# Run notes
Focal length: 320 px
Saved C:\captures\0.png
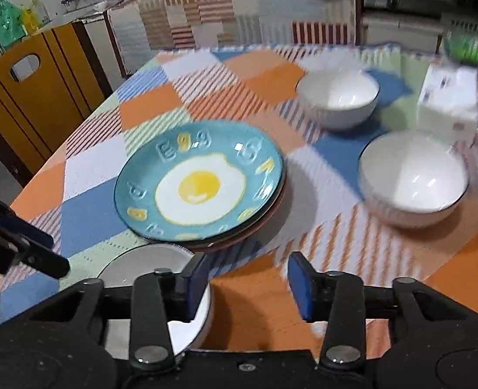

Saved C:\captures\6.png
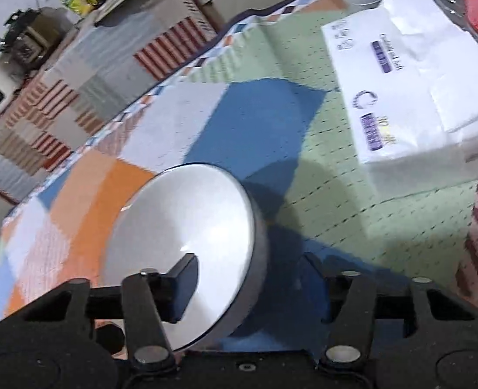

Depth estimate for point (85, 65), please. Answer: 39.8 inches
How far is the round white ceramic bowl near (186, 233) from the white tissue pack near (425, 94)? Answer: 6.0 inches
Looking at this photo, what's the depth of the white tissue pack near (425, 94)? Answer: 5.3 inches
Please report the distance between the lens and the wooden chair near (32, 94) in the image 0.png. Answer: 26.9 inches
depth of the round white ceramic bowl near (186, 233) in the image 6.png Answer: 7.5 inches
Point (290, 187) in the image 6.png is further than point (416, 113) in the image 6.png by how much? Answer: 3.2 inches
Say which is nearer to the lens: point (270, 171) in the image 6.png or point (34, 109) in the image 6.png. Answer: point (270, 171) in the image 6.png
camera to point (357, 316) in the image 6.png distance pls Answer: 2.8 inches
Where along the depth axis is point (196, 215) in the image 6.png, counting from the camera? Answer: 7.3 inches
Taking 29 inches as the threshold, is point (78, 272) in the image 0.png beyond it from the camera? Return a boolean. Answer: false
